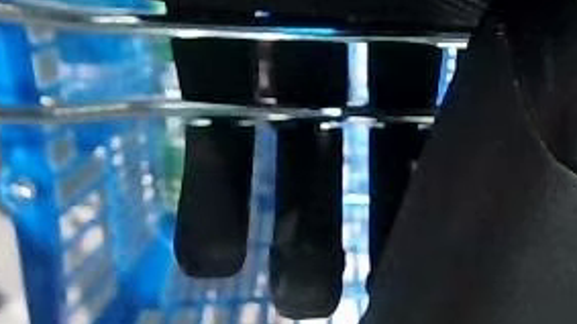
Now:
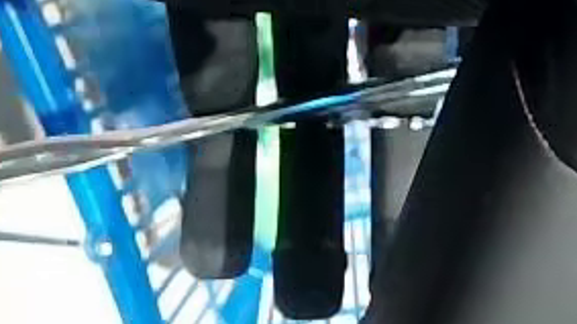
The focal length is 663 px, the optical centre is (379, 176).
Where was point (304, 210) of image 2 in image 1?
moved
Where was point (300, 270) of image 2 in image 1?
moved
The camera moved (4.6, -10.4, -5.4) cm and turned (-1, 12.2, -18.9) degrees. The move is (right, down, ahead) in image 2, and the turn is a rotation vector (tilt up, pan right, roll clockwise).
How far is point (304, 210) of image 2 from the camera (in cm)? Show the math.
Match in image 1: it moved, so can't triangulate
Depth by eye ≈ 15.4 cm
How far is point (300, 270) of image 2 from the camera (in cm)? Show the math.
Match in image 1: it moved, so can't triangulate
Depth by eye ≈ 15.5 cm
